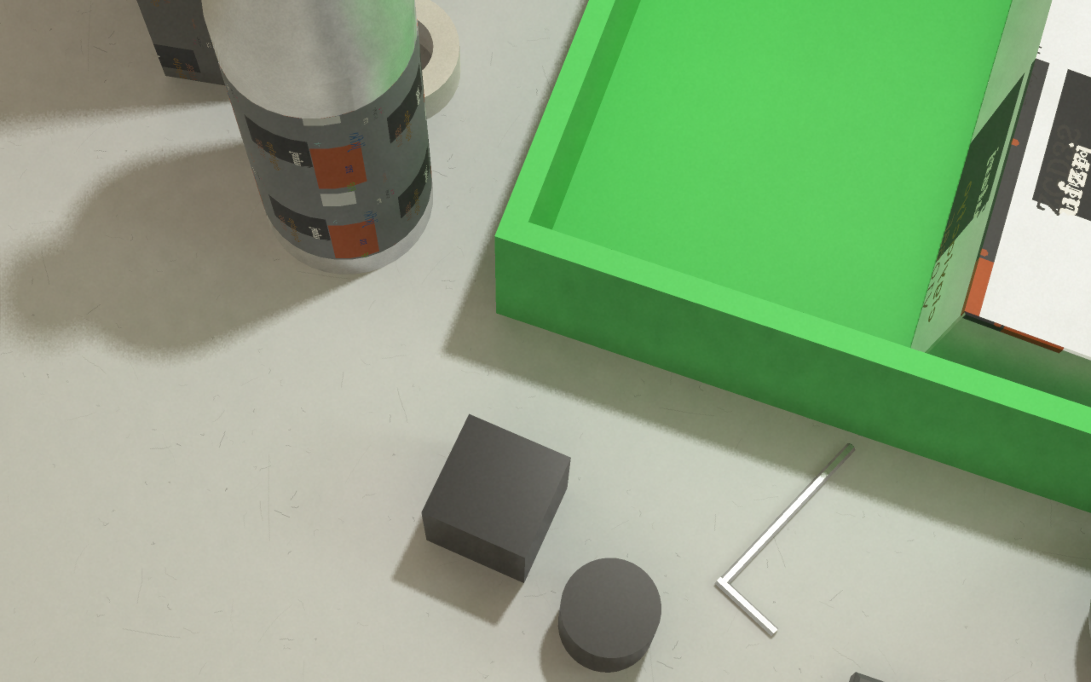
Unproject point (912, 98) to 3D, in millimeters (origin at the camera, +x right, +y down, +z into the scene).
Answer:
(156, -103, 712)

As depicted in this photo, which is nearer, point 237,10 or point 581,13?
point 237,10

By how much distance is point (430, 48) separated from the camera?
0.714 metres

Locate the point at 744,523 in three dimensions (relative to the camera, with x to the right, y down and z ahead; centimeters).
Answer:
(7.7, 7.0, 64.8)

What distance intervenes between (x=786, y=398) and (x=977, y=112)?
0.525ft

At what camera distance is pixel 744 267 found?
683mm

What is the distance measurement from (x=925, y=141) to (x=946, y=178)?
0.061 feet

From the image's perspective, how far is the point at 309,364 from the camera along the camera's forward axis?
2.188 ft

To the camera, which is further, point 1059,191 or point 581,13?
point 581,13

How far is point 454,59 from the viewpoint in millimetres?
696

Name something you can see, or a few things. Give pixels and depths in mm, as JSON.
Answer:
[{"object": "hex key", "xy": [770, 534], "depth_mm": 643}, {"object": "cylinder", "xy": [608, 615], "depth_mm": 603}]

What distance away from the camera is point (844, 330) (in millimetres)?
596

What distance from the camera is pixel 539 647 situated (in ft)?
2.063

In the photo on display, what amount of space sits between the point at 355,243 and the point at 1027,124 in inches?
10.16

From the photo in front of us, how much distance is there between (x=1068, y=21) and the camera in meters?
0.636

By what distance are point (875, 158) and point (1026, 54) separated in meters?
0.079

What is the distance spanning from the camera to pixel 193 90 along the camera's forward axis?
710mm

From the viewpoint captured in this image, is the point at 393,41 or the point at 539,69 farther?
the point at 539,69
